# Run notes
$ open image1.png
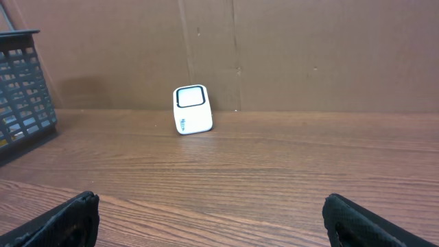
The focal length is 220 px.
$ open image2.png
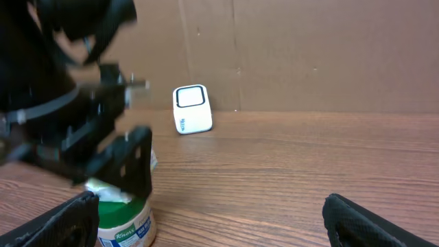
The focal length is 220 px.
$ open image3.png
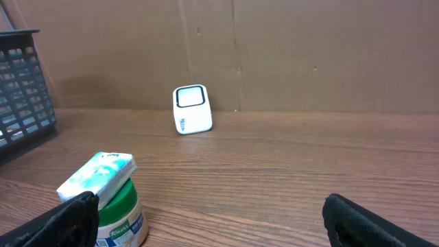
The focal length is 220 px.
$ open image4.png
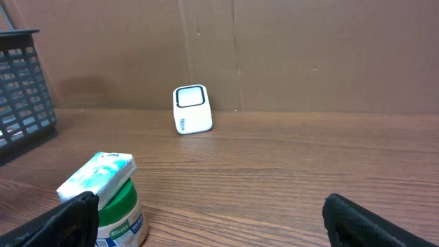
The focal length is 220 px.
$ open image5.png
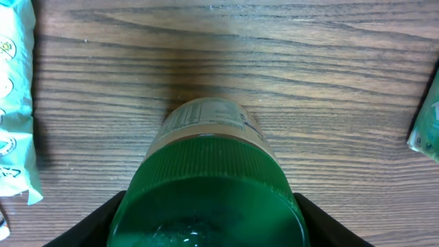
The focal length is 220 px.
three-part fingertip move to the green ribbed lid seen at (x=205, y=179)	left: 0.1 inches / up: 1.2 inches / back: 0.9 inches
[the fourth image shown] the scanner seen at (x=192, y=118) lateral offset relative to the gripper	left: 2.5 inches
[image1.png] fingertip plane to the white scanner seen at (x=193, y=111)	16.8 inches
